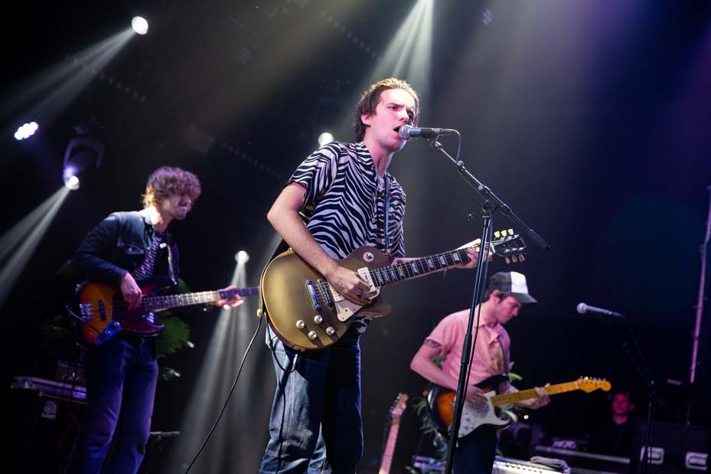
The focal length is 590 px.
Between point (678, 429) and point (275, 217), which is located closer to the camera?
point (275, 217)

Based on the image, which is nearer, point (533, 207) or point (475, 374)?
point (475, 374)

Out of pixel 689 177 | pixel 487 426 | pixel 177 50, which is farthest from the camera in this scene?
pixel 689 177

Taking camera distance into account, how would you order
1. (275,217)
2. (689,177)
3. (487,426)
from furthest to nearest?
1. (689,177)
2. (487,426)
3. (275,217)

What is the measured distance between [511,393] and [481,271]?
338 centimetres

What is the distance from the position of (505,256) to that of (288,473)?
1.64 metres

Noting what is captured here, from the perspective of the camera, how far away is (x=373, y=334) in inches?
342

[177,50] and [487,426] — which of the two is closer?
[487,426]

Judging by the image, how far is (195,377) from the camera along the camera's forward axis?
7.43 meters

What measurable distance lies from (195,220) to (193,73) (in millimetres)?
1961

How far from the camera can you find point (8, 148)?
19.3 feet

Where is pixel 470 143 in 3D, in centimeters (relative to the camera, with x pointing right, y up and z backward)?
(163, 132, -830)

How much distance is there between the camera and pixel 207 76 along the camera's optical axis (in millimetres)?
6844

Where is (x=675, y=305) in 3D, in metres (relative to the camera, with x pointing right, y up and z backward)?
(4.23, -0.91, -7.75)

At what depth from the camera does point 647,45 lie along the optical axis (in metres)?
7.25

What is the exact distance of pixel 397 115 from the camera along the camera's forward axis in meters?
3.03

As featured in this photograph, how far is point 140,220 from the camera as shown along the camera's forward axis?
4.47 meters

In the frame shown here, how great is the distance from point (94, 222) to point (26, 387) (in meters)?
2.49

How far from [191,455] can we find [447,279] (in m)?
4.20

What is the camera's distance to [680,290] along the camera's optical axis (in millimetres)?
7754

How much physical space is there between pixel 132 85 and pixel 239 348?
349 centimetres

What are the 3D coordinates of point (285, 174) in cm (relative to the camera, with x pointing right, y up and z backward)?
(-99, 88, -829)

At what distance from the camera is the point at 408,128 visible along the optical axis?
2.92m
